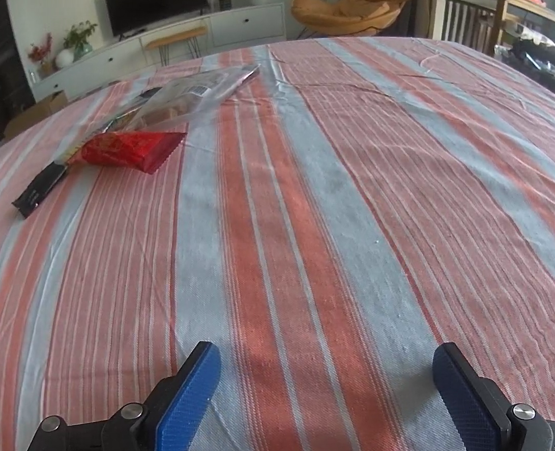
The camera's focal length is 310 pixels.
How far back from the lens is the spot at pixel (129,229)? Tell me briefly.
The spot at pixel (129,229) sits about 7 in away.
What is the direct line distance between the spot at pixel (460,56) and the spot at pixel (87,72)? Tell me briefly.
114 in or so.
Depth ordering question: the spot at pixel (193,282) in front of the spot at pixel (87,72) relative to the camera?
Yep.
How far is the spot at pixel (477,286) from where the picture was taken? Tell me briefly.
The camera is 5 in from the spot at pixel (477,286).
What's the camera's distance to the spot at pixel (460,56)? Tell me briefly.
Close to 16 in.
